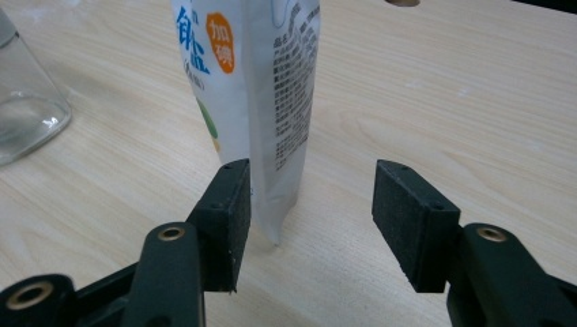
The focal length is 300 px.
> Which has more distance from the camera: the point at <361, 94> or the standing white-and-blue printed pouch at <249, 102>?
The point at <361, 94>.
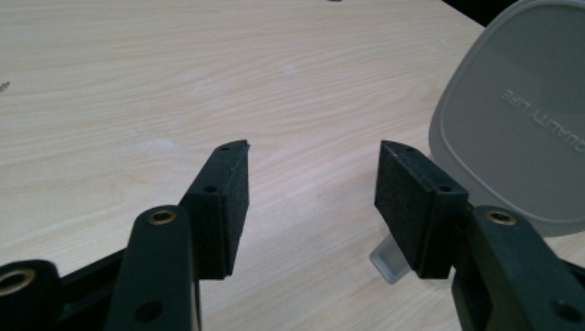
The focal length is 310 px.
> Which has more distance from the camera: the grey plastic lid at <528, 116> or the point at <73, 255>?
The point at <73, 255>.
